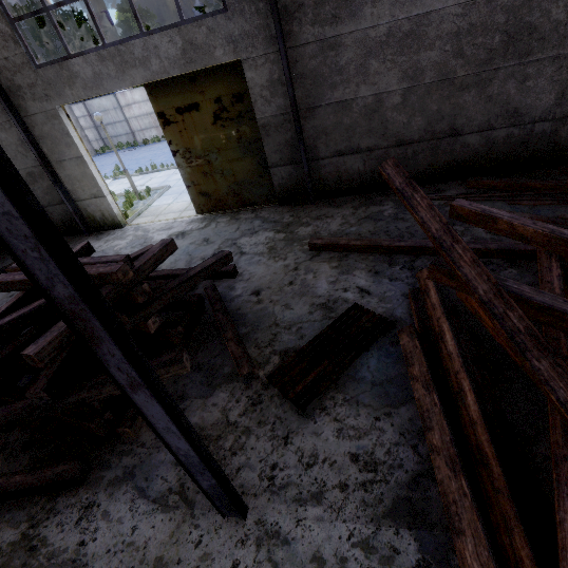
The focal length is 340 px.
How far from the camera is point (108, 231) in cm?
1186

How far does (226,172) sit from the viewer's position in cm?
1006

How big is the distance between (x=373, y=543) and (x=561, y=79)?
31.3 feet

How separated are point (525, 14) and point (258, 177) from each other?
278 inches

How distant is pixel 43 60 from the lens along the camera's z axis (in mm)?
23568

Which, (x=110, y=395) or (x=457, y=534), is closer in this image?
(x=457, y=534)

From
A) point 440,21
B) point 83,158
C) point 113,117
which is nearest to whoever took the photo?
point 440,21

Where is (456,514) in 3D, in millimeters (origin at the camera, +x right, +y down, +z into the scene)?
(1370, 1818, 2702)

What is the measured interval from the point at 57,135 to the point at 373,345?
1085 centimetres

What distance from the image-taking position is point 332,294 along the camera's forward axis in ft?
20.6

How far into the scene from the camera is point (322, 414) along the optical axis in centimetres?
440

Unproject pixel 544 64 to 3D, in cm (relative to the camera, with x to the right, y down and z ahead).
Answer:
(567, -478, 697)

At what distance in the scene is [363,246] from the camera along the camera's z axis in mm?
6992

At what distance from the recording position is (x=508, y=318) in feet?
10.2

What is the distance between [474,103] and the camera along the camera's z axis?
7.65m

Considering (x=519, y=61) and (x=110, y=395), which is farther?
(x=519, y=61)

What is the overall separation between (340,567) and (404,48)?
359 inches

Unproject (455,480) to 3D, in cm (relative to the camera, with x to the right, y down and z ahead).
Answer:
(146, 166, 288)

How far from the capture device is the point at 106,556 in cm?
374

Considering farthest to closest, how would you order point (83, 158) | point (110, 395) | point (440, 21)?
point (83, 158) > point (440, 21) > point (110, 395)

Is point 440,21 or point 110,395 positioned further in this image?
point 440,21

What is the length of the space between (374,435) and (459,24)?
8.25 metres

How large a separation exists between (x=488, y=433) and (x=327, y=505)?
69.9 inches
